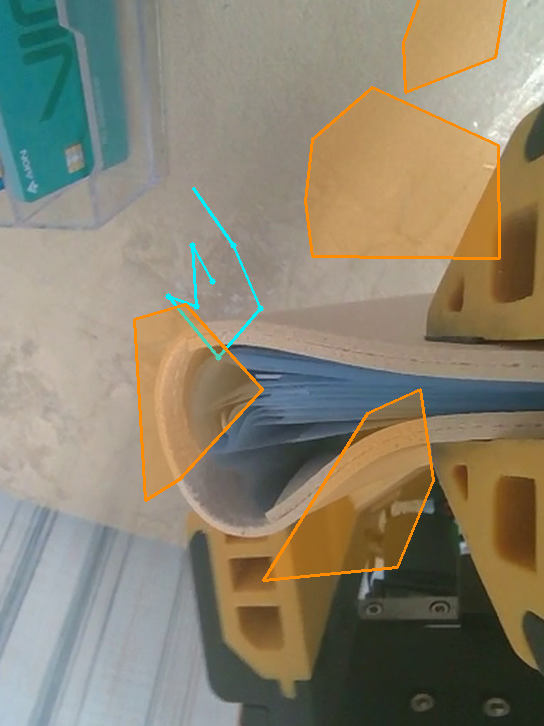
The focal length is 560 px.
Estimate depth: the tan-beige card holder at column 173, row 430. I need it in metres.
0.093
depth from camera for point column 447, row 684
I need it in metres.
0.127
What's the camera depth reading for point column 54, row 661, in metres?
0.569
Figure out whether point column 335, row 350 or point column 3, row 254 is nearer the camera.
point column 335, row 350
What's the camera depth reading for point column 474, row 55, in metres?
0.215
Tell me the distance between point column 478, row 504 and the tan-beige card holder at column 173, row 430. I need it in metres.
0.049
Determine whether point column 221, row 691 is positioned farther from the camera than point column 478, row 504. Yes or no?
Yes
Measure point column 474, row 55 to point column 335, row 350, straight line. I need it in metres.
0.191
